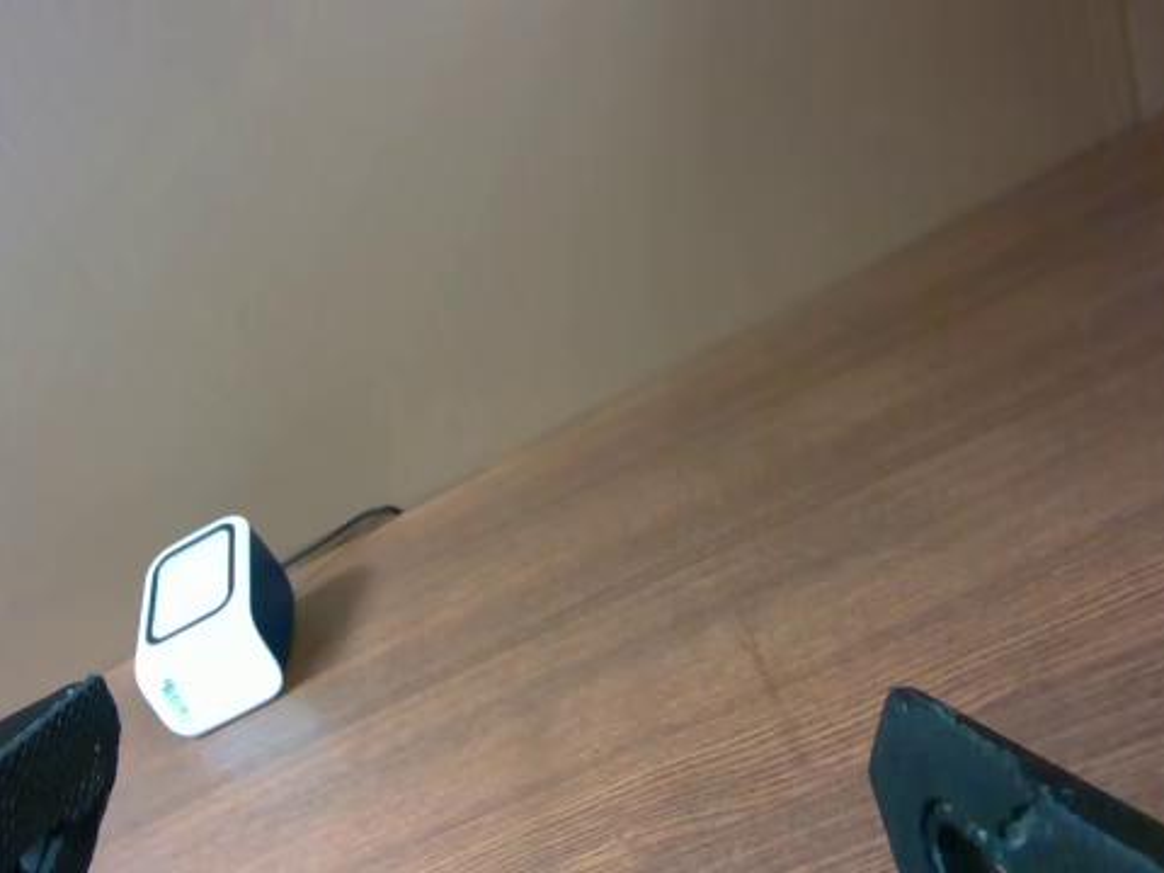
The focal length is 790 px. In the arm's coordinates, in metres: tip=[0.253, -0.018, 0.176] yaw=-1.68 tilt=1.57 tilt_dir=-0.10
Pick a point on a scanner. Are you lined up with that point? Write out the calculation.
Scanner: pixel (214, 629)
Where the gripper would land if lowered straight down: below the picture
Error right in the picture ≈ -0.274 m
Error up in the picture ≈ 0.321 m
Picture right, in the arm's axes = (cos(yaw), sin(yaw)) = (cos(-1.68), sin(-1.68)) = (-0.109, -0.994)
Picture up, in the arm's axes = (-sin(yaw), cos(yaw)) = (0.994, -0.109)
Move = error right × picture right + error up × picture up = -0.274 × (-0.109, -0.994) + 0.321 × (0.994, -0.109) = (0.349, 0.237) m
Goal = tip + move = (0.253, -0.018) + (0.349, 0.237) = (0.602, 0.219) m
Distance to move = √(0.349² + 0.237²) = 0.422 m
Lined up (within 0.02 m)? 0.422 ≥ 0.02, so no
